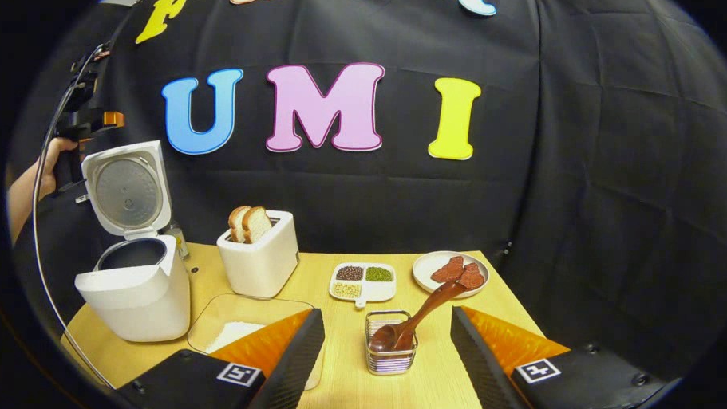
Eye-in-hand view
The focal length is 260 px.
[request] In this image, which is closer: the spot at (x=194, y=138) or the brown wooden spoon near (x=426, y=311)?
A: the spot at (x=194, y=138) B: the brown wooden spoon near (x=426, y=311)
[reply] B
[request] How far into the scene is the white toaster near (x=262, y=261), counting from the camera?
A: 0.51 m B: 0.13 m C: 0.25 m
[reply] A
[request] So how far is the white toaster near (x=262, y=261) from the brown wooden spoon near (x=426, y=311)?
A: 0.36 m B: 0.23 m
[reply] A
[request] Determine the distance from the spot at (x=425, y=264) to the spot at (x=526, y=295).
A: 0.52 m B: 1.49 m C: 0.88 m D: 2.51 m
[reply] A
[request] The spot at (x=526, y=295) and the spot at (x=235, y=56): which is further from the camera?
A: the spot at (x=526, y=295) B: the spot at (x=235, y=56)
[reply] A
[request] Hey, which is nearer the camera, the spot at (x=392, y=191) or the spot at (x=425, y=264)?
A: the spot at (x=392, y=191) B: the spot at (x=425, y=264)
[reply] B
[request] Work out how far the spot at (x=276, y=111) is from the camera's viewpoint.
A: 1.27 m B: 0.39 m C: 0.70 m D: 0.21 m
[reply] C
